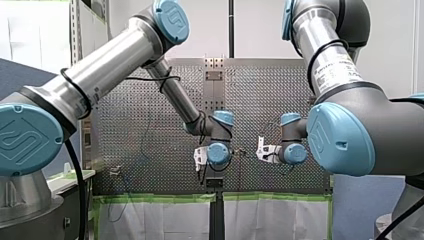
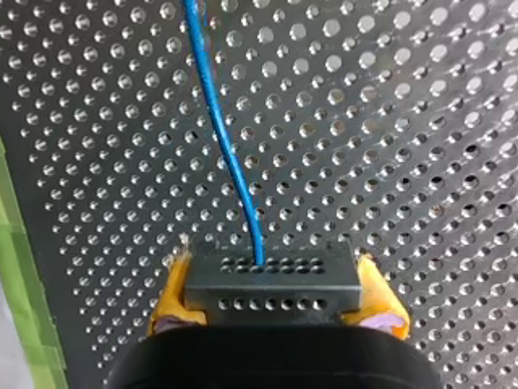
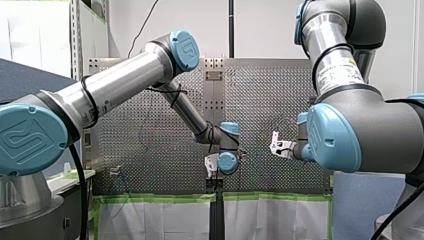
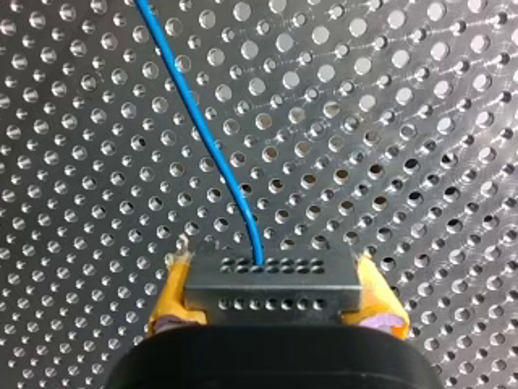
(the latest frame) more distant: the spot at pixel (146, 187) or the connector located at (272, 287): The spot at pixel (146, 187).
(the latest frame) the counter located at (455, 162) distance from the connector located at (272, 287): 20 cm.
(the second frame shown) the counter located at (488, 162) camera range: 30 cm.
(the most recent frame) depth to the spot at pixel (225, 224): 31 cm.
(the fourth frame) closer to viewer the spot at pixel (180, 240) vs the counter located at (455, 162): The counter located at (455, 162).
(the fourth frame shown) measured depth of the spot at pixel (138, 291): 34 cm.
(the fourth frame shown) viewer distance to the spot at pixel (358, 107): 28 cm.
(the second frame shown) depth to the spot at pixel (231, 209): 35 cm.
